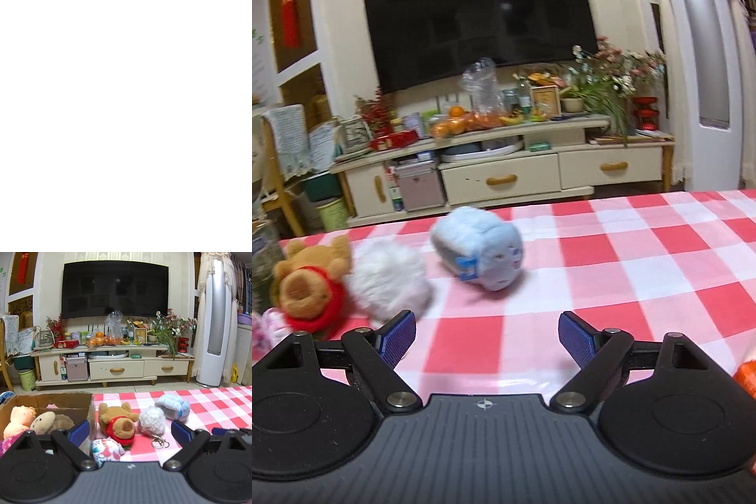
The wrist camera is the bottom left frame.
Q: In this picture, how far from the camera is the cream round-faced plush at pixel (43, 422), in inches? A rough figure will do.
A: 8
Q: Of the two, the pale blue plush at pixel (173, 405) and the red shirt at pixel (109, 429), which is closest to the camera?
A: red shirt
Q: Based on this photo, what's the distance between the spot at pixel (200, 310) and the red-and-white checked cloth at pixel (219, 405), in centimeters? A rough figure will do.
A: 130
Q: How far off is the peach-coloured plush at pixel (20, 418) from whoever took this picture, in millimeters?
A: 216
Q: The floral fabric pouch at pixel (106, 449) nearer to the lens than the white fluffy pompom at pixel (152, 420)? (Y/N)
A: Y.
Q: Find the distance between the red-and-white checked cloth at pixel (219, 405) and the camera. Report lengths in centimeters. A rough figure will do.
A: 42
